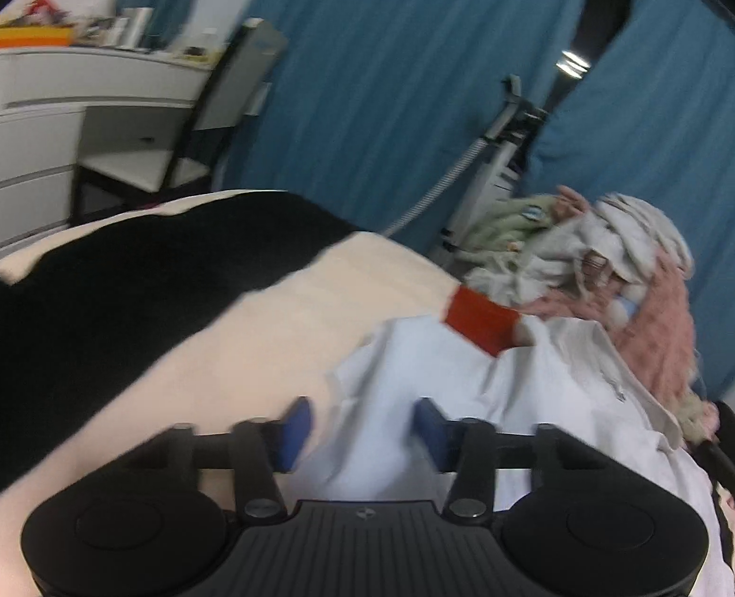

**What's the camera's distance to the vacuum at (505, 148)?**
94.4 centimeters

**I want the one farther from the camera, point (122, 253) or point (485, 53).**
Point (485, 53)

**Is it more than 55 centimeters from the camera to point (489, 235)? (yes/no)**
Yes

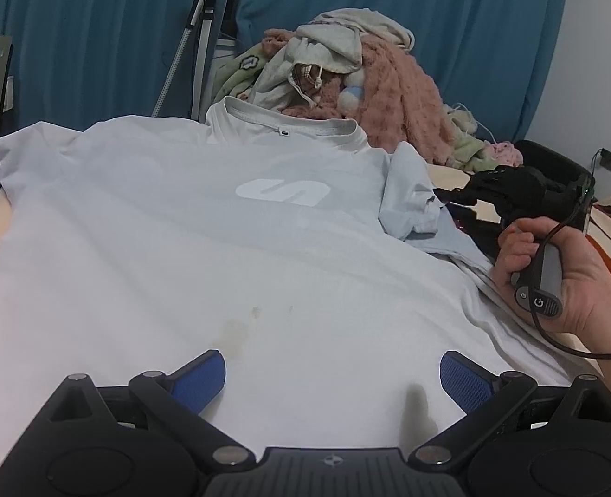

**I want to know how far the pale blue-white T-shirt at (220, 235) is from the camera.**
27.9 centimeters

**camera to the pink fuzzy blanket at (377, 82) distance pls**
98.0 centimeters

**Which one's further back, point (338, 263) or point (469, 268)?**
Point (469, 268)

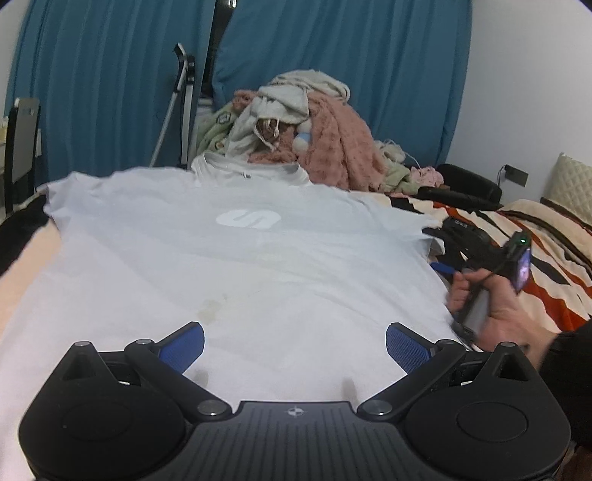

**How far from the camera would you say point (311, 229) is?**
46.0 centimeters

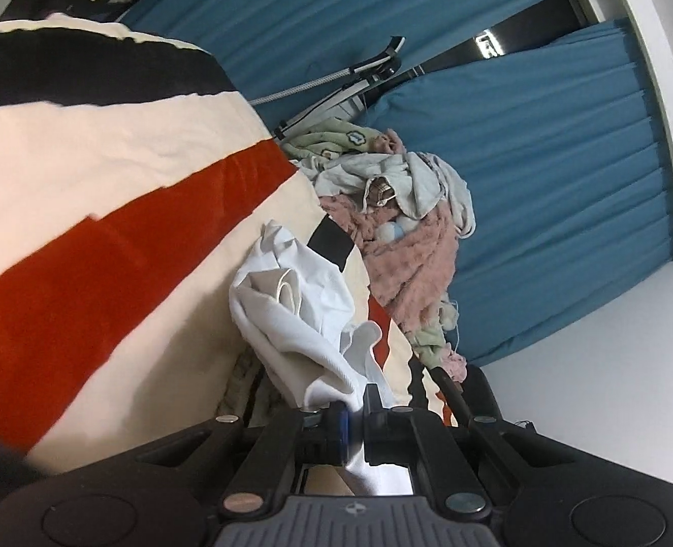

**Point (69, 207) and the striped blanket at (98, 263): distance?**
4.9 centimeters

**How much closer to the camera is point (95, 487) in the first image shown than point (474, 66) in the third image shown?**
143.3 centimeters

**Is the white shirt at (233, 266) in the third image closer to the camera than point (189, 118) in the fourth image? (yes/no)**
Yes

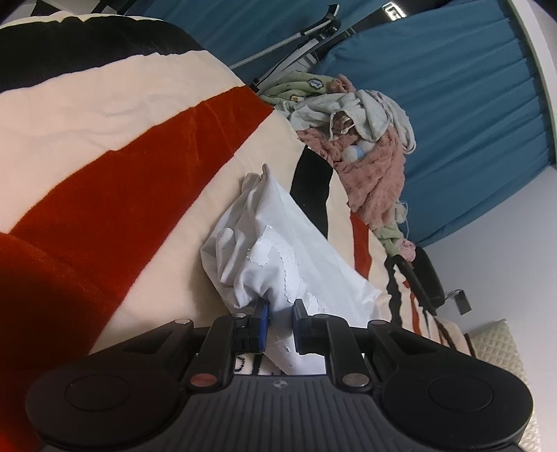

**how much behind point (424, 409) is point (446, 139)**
139.1 centimeters

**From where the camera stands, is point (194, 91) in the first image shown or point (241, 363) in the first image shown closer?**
Point (241, 363) in the first image shown

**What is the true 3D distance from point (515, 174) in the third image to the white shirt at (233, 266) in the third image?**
177.2 centimeters

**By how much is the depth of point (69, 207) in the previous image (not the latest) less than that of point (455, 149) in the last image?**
124.1 centimeters

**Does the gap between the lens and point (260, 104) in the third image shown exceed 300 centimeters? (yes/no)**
No

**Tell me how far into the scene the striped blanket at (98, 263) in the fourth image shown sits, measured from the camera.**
23.3 centimeters

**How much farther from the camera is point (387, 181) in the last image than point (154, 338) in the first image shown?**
98.7 centimeters

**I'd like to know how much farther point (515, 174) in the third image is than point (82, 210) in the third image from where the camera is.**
91.4 centimeters

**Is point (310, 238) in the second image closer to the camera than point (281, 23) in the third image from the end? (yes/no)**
Yes

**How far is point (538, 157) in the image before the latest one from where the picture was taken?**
169.4 centimeters

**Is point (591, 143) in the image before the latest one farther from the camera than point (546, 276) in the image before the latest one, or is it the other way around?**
Point (546, 276) in the image before the latest one

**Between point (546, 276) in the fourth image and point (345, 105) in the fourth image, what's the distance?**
148.1 centimeters

